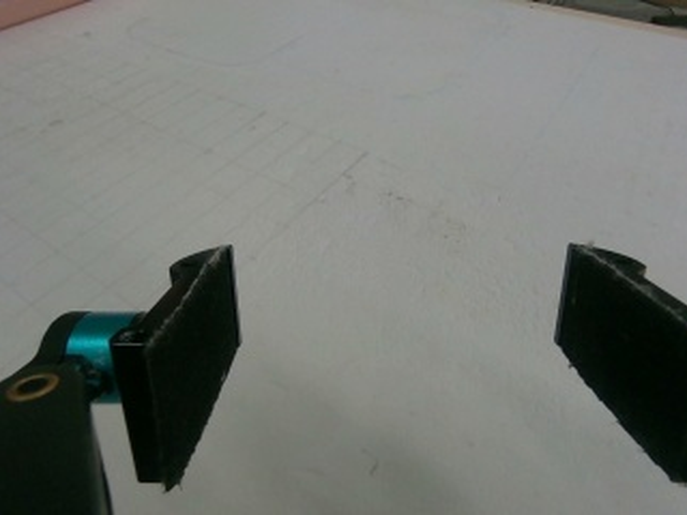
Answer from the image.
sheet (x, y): (400, 202)
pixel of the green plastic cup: Not in view.
